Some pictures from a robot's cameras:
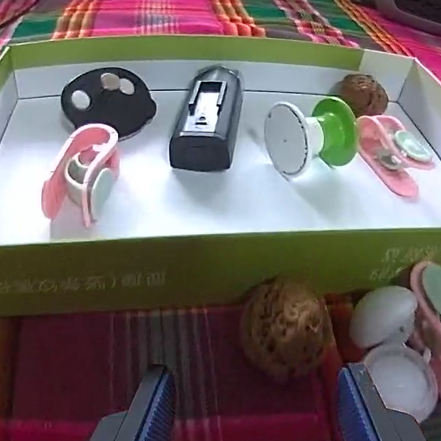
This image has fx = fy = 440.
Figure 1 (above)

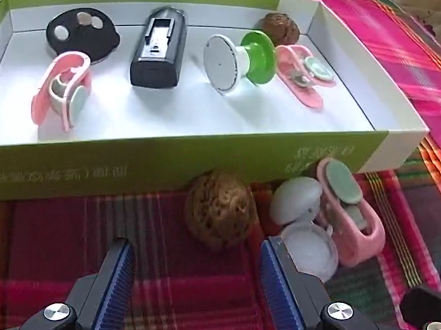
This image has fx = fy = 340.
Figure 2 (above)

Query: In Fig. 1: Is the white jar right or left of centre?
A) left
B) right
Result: B
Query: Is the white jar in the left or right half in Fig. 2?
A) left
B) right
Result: B
